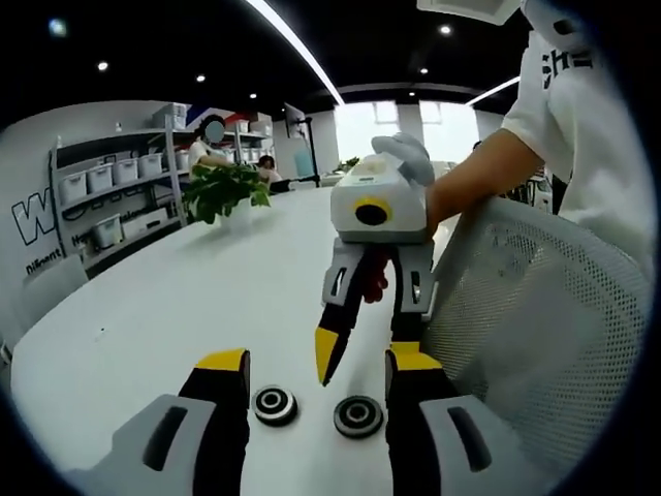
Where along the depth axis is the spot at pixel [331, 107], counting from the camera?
It's 502 centimeters away.
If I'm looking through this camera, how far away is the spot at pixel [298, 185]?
About 209 centimeters.
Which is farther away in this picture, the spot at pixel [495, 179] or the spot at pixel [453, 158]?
That's the spot at pixel [453, 158].
